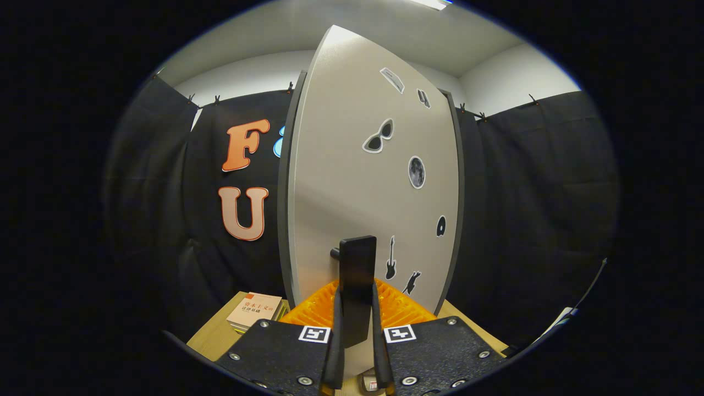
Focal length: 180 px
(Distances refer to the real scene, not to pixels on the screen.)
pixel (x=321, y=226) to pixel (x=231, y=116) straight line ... 1103 mm
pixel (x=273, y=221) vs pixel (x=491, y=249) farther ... pixel (x=491, y=249)
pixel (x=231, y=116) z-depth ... 730 mm
